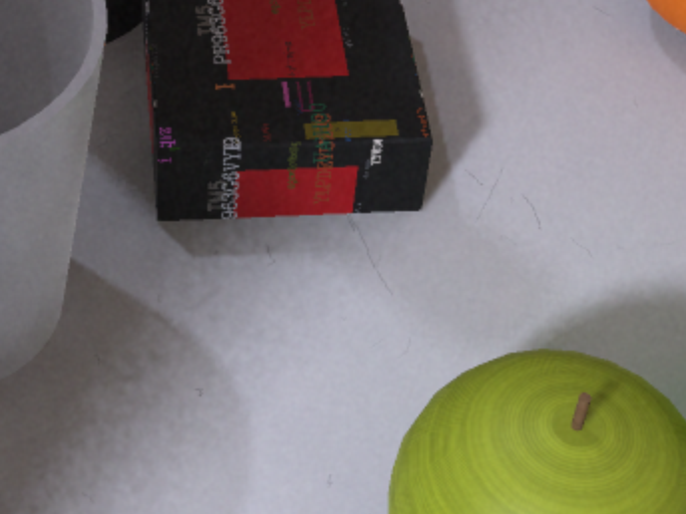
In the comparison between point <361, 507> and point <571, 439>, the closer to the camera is point <571, 439>.
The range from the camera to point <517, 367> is 40.2 cm.
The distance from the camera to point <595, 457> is 38.3 cm.
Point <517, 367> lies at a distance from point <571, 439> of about 2.4 cm.
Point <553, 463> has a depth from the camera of 38.1 cm.
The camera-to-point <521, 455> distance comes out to 38.3 cm.
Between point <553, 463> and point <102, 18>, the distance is 14.1 cm.
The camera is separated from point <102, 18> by 40.8 cm.
